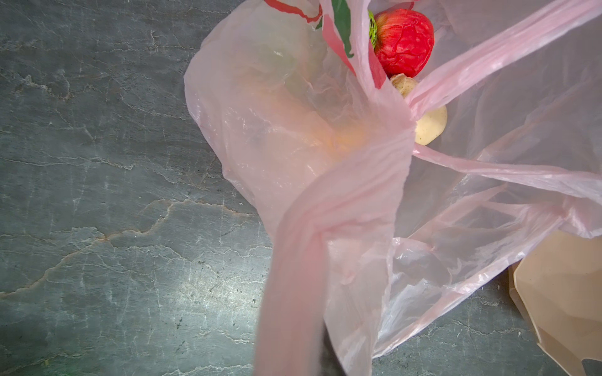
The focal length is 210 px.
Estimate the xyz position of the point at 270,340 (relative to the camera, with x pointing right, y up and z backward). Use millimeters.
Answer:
(-9, -46, -65)

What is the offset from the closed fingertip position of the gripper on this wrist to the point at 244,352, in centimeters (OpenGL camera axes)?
(-5.9, -12.0, -12.7)

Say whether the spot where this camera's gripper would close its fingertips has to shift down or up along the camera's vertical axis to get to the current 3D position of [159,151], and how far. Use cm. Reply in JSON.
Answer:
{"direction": "up", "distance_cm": 7.8}

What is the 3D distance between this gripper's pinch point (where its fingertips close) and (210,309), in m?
0.170

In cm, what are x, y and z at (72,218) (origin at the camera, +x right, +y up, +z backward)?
(-21.0, -3.3, -19.4)

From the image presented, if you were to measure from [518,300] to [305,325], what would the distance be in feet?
1.178

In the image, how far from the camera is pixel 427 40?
194 mm

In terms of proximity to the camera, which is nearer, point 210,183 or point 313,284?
point 313,284

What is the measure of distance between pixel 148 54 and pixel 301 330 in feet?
0.898

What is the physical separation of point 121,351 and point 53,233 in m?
0.119

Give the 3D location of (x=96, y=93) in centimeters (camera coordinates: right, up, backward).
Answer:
(-19.8, 7.9, -20.4)

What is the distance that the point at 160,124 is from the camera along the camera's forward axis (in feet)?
0.709

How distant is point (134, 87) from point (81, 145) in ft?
0.233

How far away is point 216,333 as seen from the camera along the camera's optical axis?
217mm

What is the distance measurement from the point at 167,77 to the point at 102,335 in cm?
24.0

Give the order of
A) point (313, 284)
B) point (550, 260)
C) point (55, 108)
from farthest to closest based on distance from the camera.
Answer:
1. point (550, 260)
2. point (55, 108)
3. point (313, 284)

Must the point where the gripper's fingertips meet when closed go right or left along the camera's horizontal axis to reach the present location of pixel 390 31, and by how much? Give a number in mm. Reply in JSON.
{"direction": "right", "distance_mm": 86}

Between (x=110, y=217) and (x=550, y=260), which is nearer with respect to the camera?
(x=110, y=217)

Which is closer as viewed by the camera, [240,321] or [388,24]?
[388,24]

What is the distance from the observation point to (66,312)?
189 millimetres

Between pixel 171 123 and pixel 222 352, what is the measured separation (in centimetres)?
22.9

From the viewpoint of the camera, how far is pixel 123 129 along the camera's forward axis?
0.682 ft

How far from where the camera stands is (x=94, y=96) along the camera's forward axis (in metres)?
0.204

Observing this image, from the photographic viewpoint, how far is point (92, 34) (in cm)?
20.6

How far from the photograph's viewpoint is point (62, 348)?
0.186 meters

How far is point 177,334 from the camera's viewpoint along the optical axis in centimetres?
20.9

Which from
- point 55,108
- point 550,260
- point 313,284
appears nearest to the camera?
point 313,284
